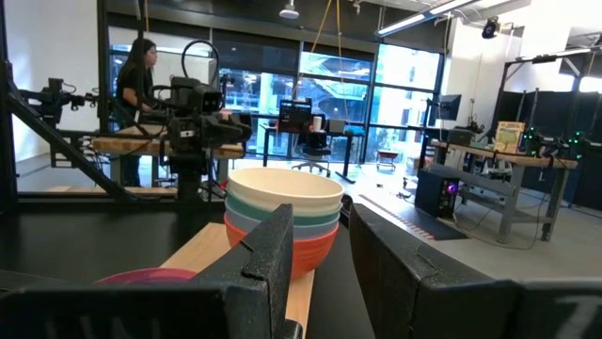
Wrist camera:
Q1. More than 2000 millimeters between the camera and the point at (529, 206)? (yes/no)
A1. yes

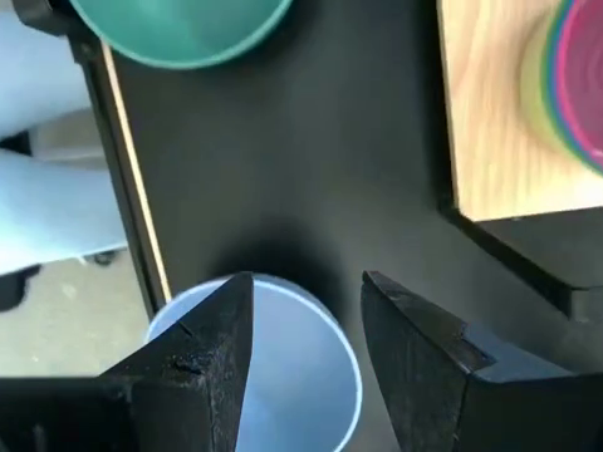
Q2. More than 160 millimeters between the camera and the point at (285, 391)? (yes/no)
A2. yes

